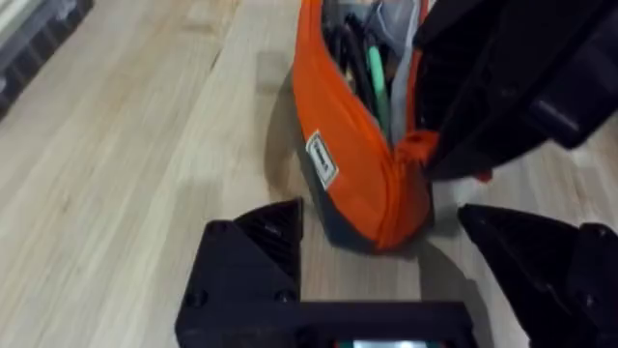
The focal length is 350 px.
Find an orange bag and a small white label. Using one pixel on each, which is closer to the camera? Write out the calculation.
Orange bag: pixel (368, 183), depth: about 20.7 cm
Small white label: pixel (326, 169), depth: about 23.7 cm
Compare the depths: 20.7 < 23.7
Closer to the camera: orange bag
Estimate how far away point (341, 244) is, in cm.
25.6
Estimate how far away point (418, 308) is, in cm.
10.5
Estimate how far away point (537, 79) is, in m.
0.108
